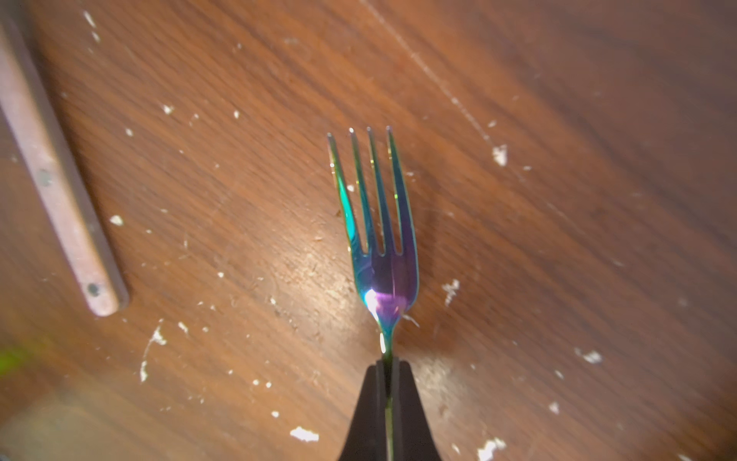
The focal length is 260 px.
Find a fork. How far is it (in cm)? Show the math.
Location: (385, 267)
Edges: (352, 260), (416, 247)
Size in pixels = sqrt((416 - 352)**2 + (260 - 247)**2) = 65 px
Actual size ~ 2.4 cm
Depth = focal length * actual size / size in pixels = 260 * 2.4 / 65 = 9.6 cm
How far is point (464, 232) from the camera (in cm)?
9.8
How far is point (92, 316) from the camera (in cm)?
13.0
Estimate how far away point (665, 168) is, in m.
0.086
